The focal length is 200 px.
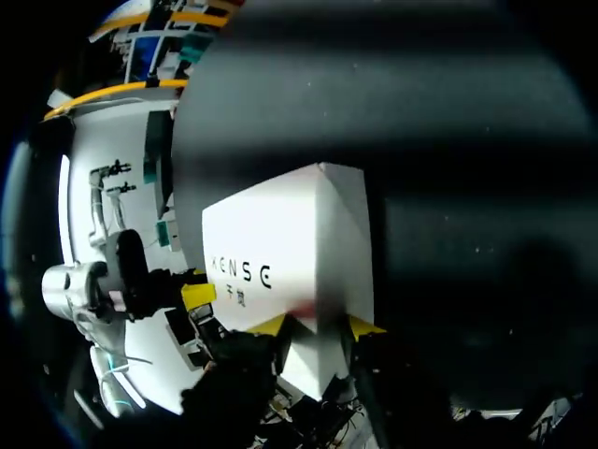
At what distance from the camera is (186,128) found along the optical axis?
39.4 cm

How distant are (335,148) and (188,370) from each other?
3995mm

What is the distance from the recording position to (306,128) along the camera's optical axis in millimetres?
141

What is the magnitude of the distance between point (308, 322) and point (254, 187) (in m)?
0.093

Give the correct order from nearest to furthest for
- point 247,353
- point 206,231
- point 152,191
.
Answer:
point 247,353 → point 206,231 → point 152,191

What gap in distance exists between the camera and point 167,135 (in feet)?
2.964

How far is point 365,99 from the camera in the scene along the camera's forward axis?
0.337 feet

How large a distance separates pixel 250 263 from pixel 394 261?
99 millimetres

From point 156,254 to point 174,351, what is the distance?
5.365ft

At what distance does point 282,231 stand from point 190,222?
469 mm

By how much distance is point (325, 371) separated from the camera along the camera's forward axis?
0.107 metres

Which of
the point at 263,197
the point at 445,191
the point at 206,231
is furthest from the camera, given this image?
the point at 206,231

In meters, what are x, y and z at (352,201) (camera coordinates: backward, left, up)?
(-0.110, -0.023, 0.022)

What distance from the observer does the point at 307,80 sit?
127 millimetres

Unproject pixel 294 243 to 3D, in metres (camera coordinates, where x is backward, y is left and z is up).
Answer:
(-0.099, 0.009, -0.002)

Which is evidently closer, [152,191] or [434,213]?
[434,213]

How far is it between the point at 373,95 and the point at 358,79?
2.0 centimetres

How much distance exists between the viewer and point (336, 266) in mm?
100

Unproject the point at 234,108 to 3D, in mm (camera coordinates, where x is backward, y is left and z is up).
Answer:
(-208, 106, 181)

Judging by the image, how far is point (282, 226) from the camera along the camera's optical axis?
0.361 feet

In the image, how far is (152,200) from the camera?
2126 millimetres

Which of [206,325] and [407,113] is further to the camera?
[206,325]

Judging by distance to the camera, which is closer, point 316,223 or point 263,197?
point 316,223
